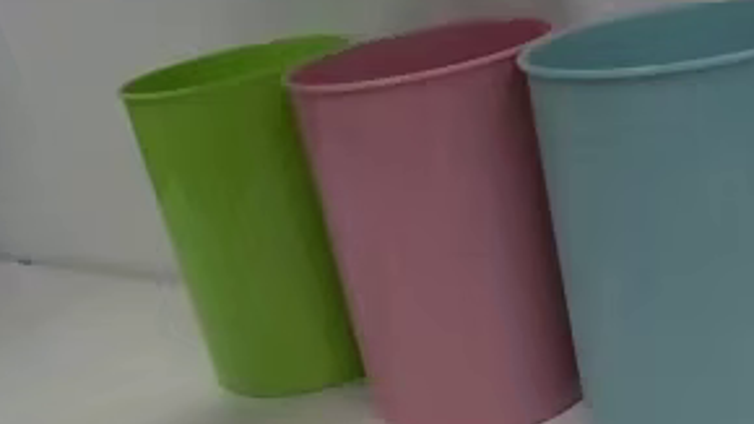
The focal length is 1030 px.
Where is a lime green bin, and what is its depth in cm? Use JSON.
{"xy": [253, 212], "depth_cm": 61.1}
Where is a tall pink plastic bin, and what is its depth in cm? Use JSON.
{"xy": [451, 235], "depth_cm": 51.3}
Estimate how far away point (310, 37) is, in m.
0.671
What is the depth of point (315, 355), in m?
0.659
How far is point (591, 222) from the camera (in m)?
0.447
